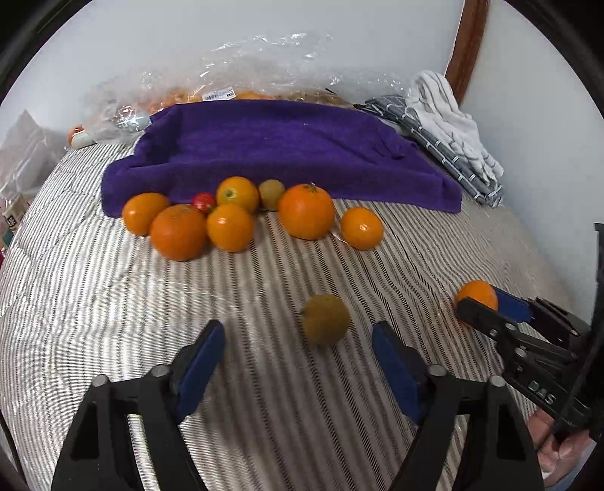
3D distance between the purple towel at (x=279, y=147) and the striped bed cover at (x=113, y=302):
235 mm
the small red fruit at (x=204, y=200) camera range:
159 mm
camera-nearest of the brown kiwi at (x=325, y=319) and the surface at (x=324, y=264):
The brown kiwi at (x=325, y=319)
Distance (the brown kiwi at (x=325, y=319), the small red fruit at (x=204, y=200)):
120 mm
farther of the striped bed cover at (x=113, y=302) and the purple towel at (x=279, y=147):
The purple towel
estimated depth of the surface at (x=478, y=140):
302 mm
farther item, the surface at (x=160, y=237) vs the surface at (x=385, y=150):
The surface at (x=385, y=150)
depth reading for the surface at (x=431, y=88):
310 mm
